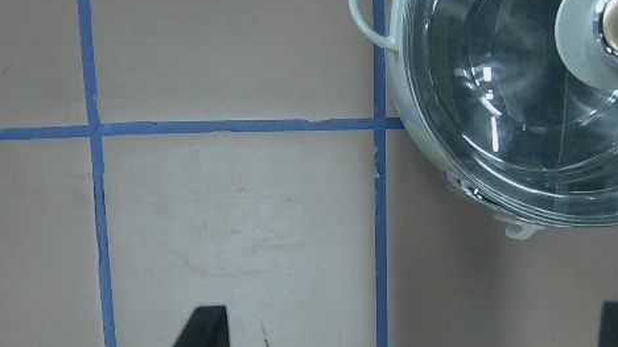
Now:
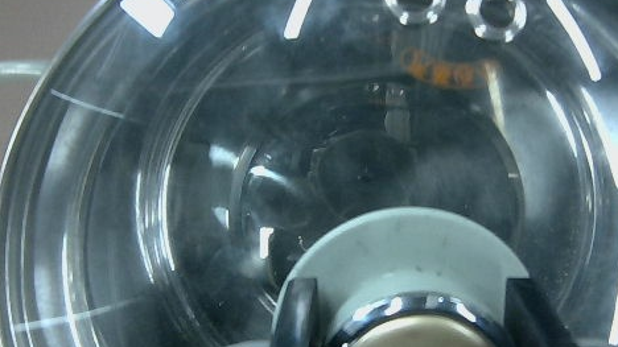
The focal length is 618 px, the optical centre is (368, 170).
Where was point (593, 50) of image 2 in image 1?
out of view
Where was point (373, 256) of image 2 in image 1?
out of view
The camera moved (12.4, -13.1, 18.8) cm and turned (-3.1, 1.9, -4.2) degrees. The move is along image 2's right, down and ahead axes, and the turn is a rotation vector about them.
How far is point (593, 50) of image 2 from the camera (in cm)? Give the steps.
Match in image 1: out of view, so can't triangulate
Depth ~ 19.6 cm
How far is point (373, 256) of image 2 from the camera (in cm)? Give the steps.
Match in image 1: out of view, so can't triangulate
Depth ~ 14.9 cm
